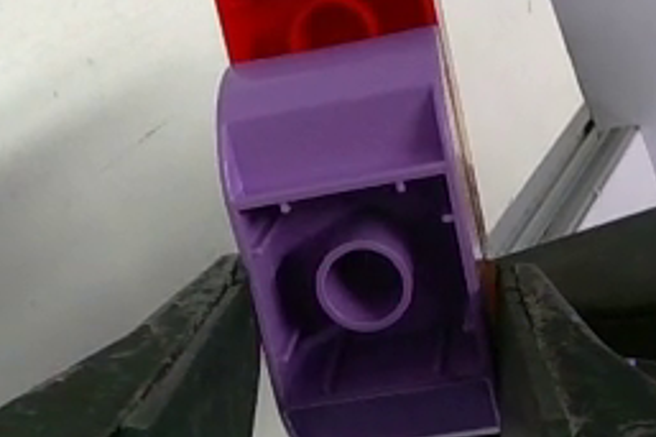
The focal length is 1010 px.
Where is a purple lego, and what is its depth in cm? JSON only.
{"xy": [340, 162], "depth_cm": 13.6}
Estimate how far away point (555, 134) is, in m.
0.637
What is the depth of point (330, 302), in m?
0.137
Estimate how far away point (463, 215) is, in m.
0.137
